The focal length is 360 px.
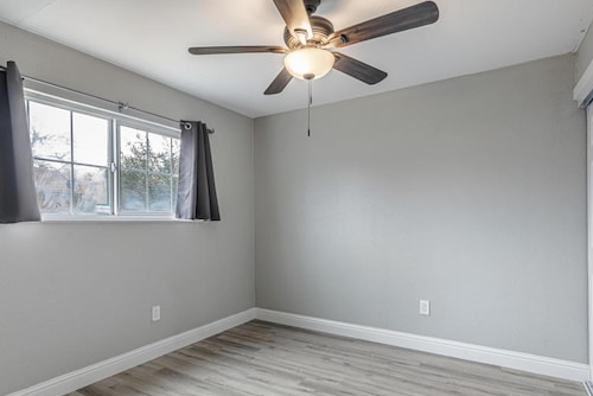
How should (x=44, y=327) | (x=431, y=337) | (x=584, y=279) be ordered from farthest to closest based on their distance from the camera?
(x=431, y=337) > (x=584, y=279) > (x=44, y=327)

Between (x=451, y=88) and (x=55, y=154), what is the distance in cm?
308

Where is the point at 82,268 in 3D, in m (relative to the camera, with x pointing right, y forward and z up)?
(-1.50, 2.42, -0.49)

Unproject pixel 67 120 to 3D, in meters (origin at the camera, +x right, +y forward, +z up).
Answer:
(-1.59, 2.44, 0.53)

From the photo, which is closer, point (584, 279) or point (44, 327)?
point (44, 327)

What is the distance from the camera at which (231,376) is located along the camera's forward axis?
8.51 ft

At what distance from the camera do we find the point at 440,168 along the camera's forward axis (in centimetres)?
319

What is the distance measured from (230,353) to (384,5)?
110 inches

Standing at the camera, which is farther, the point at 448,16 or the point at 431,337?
the point at 431,337

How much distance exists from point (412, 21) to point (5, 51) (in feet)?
7.48

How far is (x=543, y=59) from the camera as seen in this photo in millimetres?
2823

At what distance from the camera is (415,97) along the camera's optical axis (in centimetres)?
331

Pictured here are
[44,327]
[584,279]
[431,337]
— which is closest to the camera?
[44,327]

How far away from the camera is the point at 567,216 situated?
2.71 m

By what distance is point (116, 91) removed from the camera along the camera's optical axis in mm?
2740

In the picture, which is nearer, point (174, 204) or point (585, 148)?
point (585, 148)

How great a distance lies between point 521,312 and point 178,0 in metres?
3.15

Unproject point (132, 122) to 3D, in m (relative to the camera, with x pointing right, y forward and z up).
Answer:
(-1.33, 2.88, 0.60)

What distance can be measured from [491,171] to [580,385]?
1.62 metres

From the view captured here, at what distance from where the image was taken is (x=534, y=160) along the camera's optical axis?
283cm

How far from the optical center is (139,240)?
111 inches

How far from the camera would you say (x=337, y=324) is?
3578 millimetres

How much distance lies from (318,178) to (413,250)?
3.86 ft
